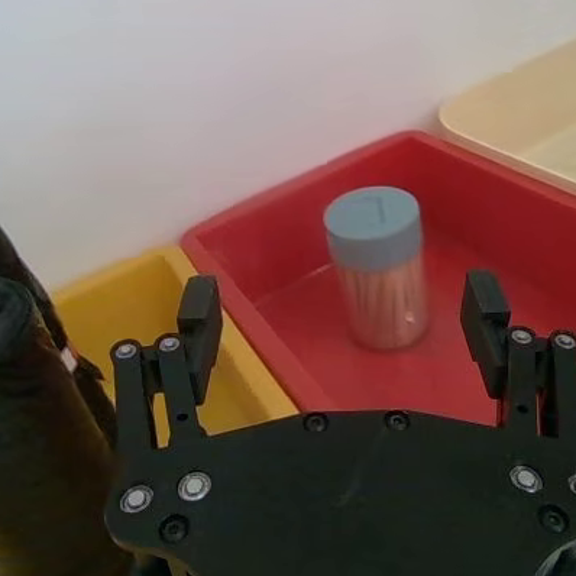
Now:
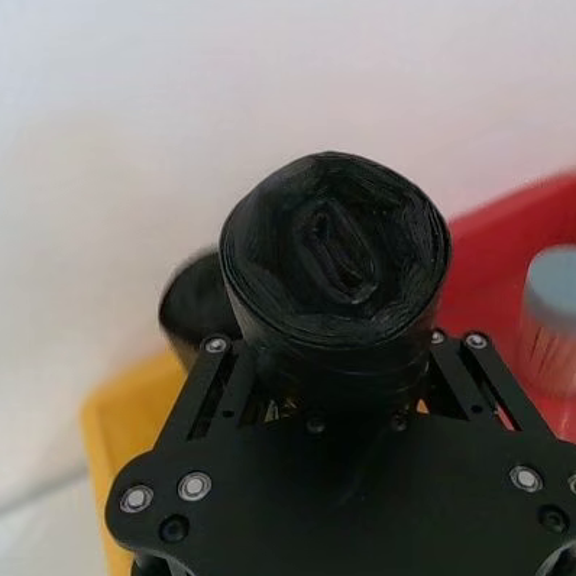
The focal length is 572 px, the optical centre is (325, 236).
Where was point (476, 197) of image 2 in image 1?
[295, 160]
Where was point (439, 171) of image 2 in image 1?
[239, 128]
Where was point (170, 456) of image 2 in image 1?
on the gripper
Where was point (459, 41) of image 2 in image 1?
out of view
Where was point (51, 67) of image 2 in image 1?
out of view
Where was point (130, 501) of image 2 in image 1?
on the gripper
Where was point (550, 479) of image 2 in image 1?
on the gripper
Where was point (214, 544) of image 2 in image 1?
on the gripper
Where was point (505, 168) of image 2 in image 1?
[321, 128]
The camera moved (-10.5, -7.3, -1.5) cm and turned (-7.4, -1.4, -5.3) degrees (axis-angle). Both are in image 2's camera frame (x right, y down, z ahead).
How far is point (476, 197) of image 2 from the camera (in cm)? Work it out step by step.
In image 1: (295, 160)
Lens distortion: small
Corrected for the turn = (295, 160) rotated by (7.4, 1.4, 5.3) degrees = (319, 81)
Parallax in x = 319 - 476 = -157 px
Pixels from centre = 319 - 325 = -6 px
Depth = (focal length * move right - pixels from centre * move ahead) / parallax = (572 * (-10.5) - (-6) * (-1.5)) / (-157) = (-6006 - 9) / (-157) = -6015 / (-157) = 38.3 cm
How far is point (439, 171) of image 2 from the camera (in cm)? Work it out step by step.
In image 1: (239, 128)
Lens distortion: small
Corrected for the turn = (239, 128) rotated by (7.4, 1.4, 5.3) degrees = (265, 43)
Parallax in x = 265 - 439 = -174 px
Pixels from centre = 265 - 325 = -60 px
Depth = (focal length * move right - pixels from centre * move ahead) / parallax = (572 * (-10.5) - (-60) * (-1.5)) / (-174) = (-6006 - 90) / (-174) = -6096 / (-174) = 35.0 cm
